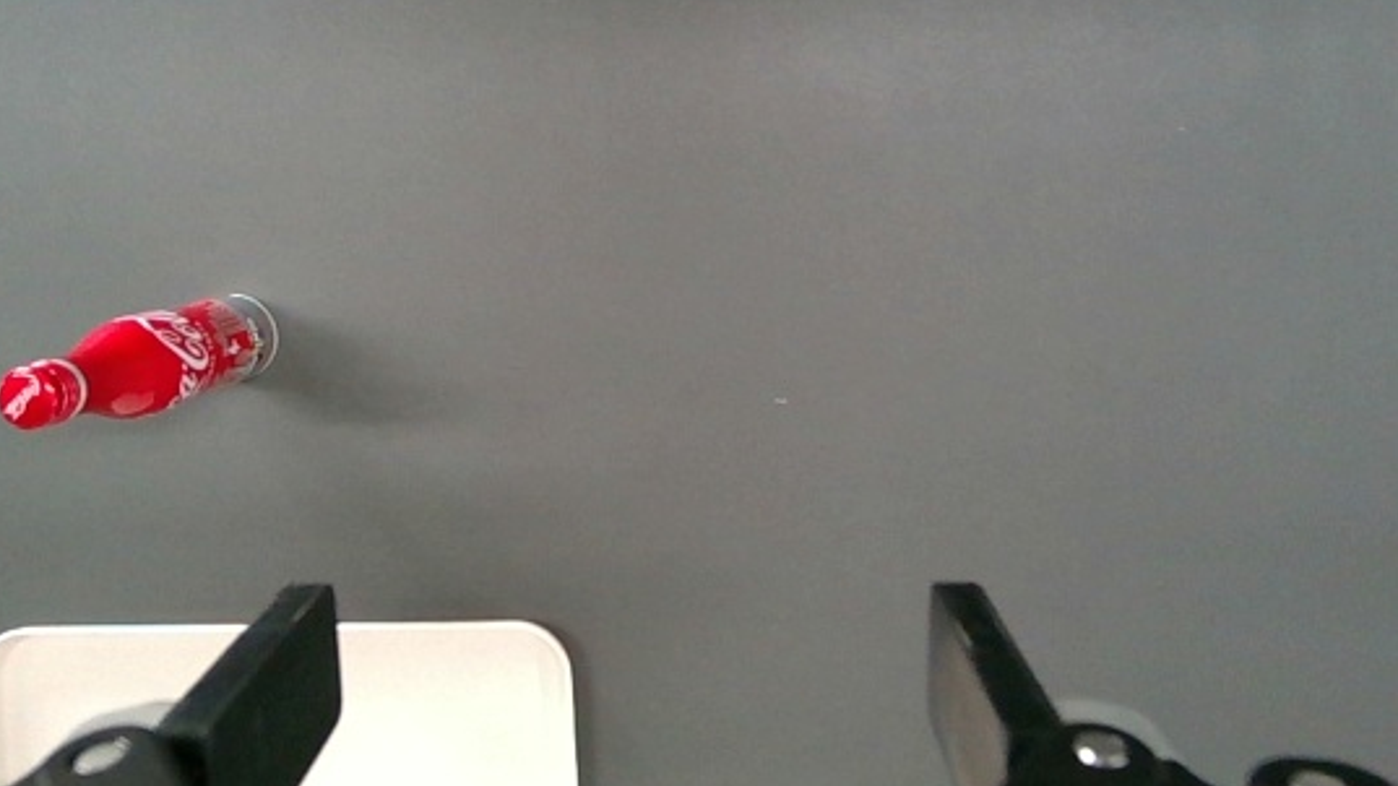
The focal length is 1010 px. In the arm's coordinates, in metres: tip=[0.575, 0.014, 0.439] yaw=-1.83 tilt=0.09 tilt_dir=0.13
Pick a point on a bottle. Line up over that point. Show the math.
Bottle: at (149, 360)
Going straight down, the gripper lands at: (699, 308)
Offset right in the image ~ -0.268 m
Offset up in the image ~ -0.008 m
Image right, in the arm's axes = (cos(yaw), sin(yaw)) = (cos(-1.83), sin(-1.83)) = (-0.256, -0.967)
Image up, in the arm's axes = (-sin(yaw), cos(yaw)) = (0.967, -0.256)
Move = offset right * image right + offset up * image up = -0.268 * (-0.256, -0.967) + (-0.008) * (0.967, -0.256) = (0.061, 0.261) m
New position = tip + move = (0.575, 0.014) + (0.061, 0.261) = (0.636, 0.275) m
Distance to move = sqrt(0.061**2 + 0.261**2) = 0.268 m
Lined up already (within 0.02 m)? 0.268 >= 0.02, so no
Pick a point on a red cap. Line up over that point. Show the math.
Red cap: at (40, 396)
Going straight down, the gripper lands at: (699, 308)
Offset right in the image ~ -0.278 m
Offset up in the image ~ -0.014 m
Image right, in the arm's axes = (cos(yaw), sin(yaw)) = (cos(-1.83), sin(-1.83)) = (-0.256, -0.967)
Image up, in the arm's axes = (-sin(yaw), cos(yaw)) = (0.967, -0.256)
Move = offset right * image right + offset up * image up = -0.278 * (-0.256, -0.967) + (-0.014) * (0.967, -0.256) = (0.058, 0.272) m
New position = tip + move = (0.575, 0.014) + (0.058, 0.272) = (0.633, 0.286) m
Distance to move = sqrt(0.058**2 + 0.272**2) = 0.278 m
Lined up already (within 0.02 m)? 0.278 >= 0.02, so no
